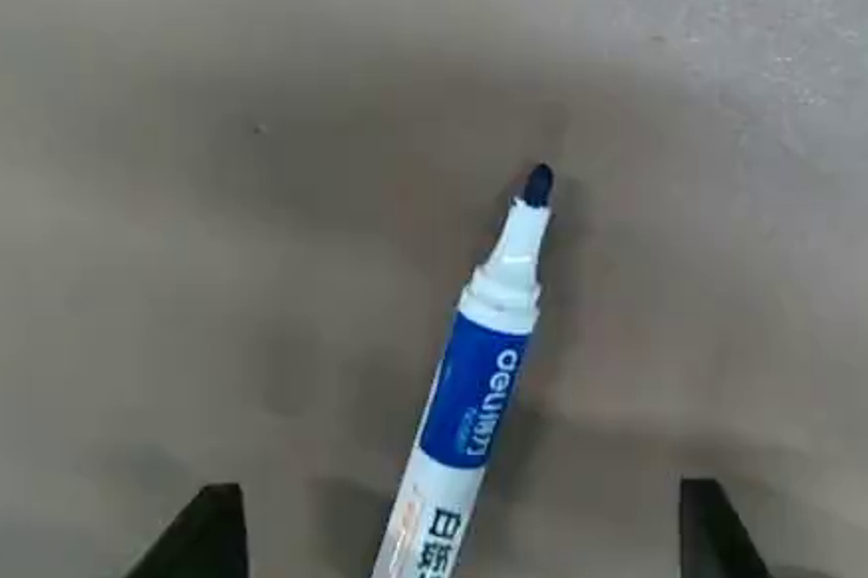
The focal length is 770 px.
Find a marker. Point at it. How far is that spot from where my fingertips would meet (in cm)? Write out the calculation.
Where the fingertips would meet: at (468, 489), depth ≈ 15.6 cm
Marker: at (449, 463), depth ≈ 14.5 cm
Forward = object depth - fingertip depth = 14.5 - 15.6 = -1.1 cm
Right of the fingertips ≈ -0.3 cm
Down from the fingertips ≈ -0.8 cm
Straight-line distance = sqrt(forward^2 + right^2 + down^2) = sqrt((-1.1)^2 + (-0.3)^2 + (-0.8)^2) = 1.4 cm
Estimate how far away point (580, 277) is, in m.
0.148
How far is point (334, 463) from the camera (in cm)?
16.0
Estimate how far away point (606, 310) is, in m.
0.148
